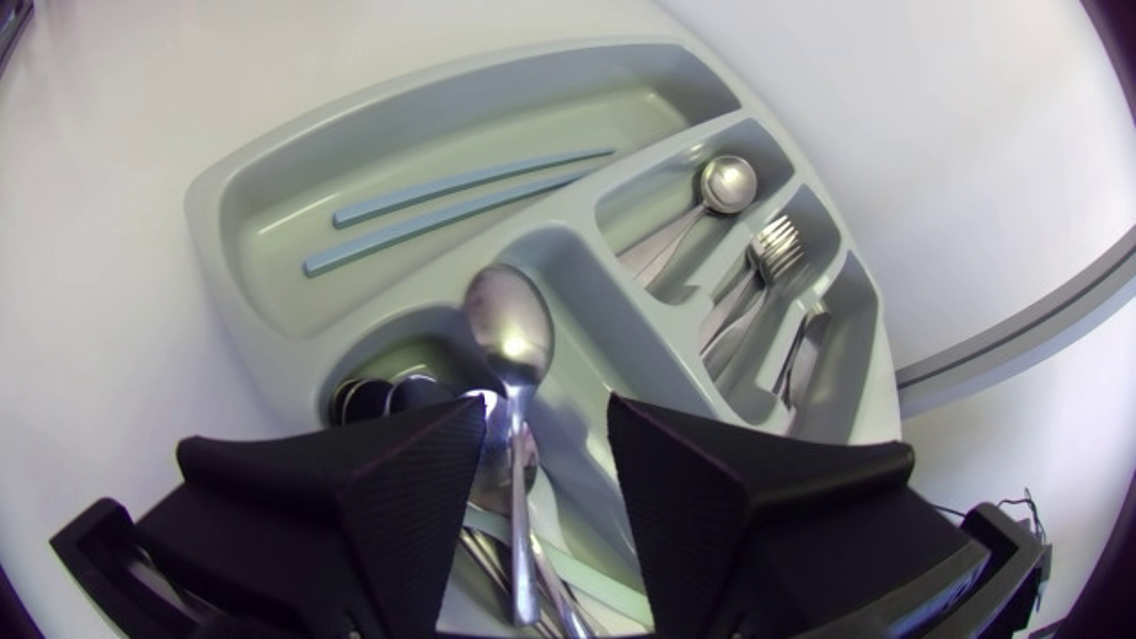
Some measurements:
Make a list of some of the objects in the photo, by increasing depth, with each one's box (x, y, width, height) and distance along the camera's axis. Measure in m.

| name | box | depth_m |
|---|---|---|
| blue chopstick | [302, 170, 289, 107] | 0.138 |
| blue chopstick | [332, 147, 282, 82] | 0.151 |
| silver fork | [698, 215, 106, 163] | 0.272 |
| gray cutlery tray | [186, 39, 696, 543] | 0.310 |

